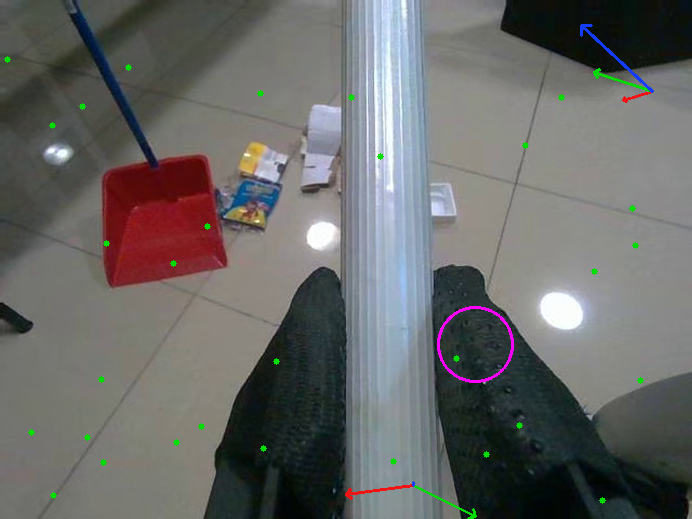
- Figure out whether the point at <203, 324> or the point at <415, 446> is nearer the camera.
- The point at <415, 446>.
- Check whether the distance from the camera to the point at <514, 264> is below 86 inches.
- Yes.
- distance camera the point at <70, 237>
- Around 40.5 inches.
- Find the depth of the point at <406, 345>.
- Around 3.2 inches.
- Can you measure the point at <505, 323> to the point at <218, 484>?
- Around 2.0 inches.
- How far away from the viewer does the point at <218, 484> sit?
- Around 2.5 inches.
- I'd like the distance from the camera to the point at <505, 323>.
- Around 2.9 inches.
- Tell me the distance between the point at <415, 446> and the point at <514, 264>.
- Around 38.1 inches.
